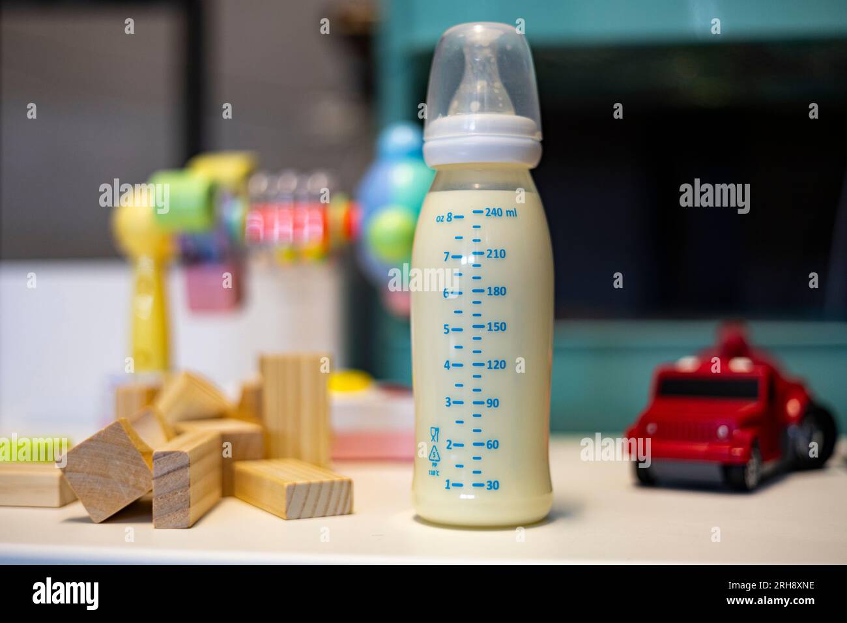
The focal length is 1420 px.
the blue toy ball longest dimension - 9.2 centimeters
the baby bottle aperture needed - 5.9 centimeters
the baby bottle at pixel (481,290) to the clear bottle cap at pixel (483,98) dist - 8.2 centimeters
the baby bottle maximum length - 21.0 centimeters
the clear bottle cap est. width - 4.7 centimeters
